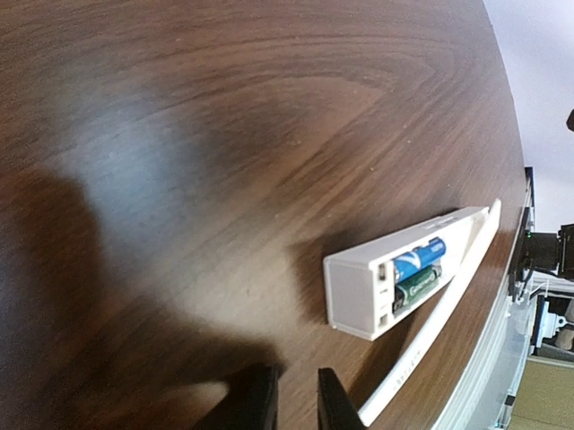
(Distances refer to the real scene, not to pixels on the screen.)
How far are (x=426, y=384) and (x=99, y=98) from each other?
24.2 cm

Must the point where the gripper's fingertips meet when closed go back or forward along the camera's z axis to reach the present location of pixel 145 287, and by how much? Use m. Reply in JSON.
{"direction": "back", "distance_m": 0.022}

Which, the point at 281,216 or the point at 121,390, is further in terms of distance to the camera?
the point at 281,216

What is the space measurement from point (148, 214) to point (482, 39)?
1.468 ft

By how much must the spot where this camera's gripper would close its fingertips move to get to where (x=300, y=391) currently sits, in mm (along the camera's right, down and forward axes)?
(1, 13, 13)

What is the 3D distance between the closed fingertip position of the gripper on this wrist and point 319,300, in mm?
31

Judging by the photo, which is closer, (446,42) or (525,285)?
(446,42)

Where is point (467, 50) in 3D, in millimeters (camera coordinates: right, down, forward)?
(178, -179, 241)

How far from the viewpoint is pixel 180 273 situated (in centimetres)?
7.7

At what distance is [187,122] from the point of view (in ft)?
0.25

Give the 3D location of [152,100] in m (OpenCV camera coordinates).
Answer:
(-0.038, -0.033, 0.070)

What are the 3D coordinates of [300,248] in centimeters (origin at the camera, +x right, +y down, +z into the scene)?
(0.2, 0.8, 10.4)

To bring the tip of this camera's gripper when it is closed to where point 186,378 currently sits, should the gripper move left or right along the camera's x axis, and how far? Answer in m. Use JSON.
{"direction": "left", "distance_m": 0.033}

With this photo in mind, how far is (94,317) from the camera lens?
0.06m

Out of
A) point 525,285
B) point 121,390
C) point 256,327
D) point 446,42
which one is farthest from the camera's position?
point 525,285

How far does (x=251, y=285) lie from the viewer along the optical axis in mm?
91

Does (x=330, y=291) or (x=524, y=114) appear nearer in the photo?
(x=330, y=291)

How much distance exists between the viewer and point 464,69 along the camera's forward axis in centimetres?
22.6

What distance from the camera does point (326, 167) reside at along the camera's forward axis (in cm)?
11.0

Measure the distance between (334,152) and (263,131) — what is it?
0.03m

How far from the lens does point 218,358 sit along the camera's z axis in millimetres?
84

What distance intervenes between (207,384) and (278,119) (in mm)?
88

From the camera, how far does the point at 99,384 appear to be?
61 mm

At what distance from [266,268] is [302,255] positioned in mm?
15

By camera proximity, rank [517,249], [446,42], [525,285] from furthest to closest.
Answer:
[525,285]
[517,249]
[446,42]

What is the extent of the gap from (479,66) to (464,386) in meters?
0.35

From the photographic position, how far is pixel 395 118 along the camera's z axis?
142 mm
